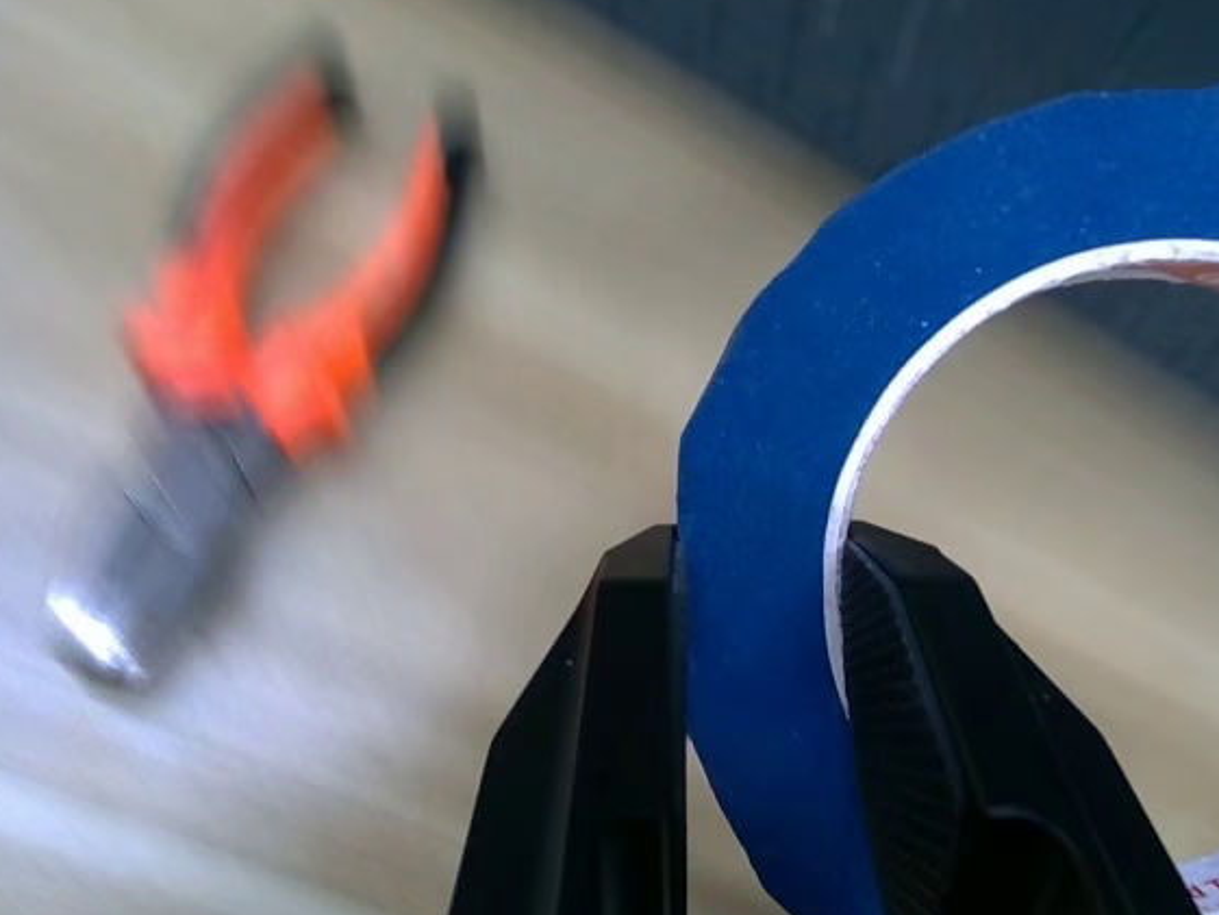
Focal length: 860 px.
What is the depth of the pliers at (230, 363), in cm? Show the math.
Physical size: about 5.3 cm
Endpoints: (129, 317), (351, 418)
Size in pixels = sqrt((351 - 129)^2 + (418 - 317)^2) = 244 px
Depth = focal length * physical size / size in pixels = 860 * 5.3 / 244 = 18.7 cm
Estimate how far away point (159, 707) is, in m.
0.163
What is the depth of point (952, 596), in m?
0.080
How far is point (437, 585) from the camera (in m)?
0.194
